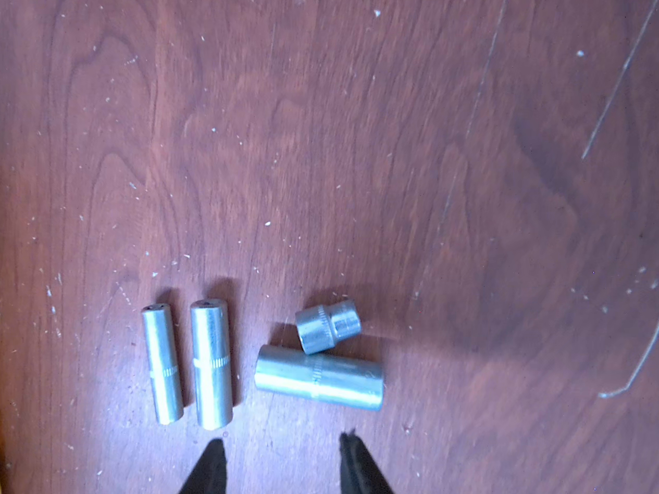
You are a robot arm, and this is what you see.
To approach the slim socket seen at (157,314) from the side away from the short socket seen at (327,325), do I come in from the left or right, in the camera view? Left.
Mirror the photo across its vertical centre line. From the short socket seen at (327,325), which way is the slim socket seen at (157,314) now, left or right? Right.
